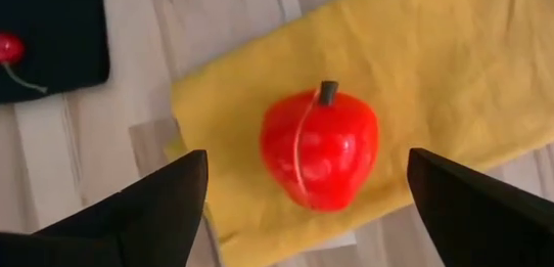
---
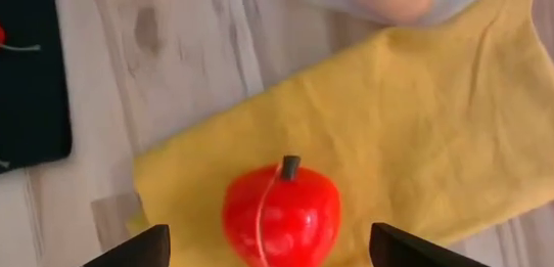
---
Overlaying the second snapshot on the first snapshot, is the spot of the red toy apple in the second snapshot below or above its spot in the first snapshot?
below
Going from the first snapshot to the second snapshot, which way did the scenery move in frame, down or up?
down
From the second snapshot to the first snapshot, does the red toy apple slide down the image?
no
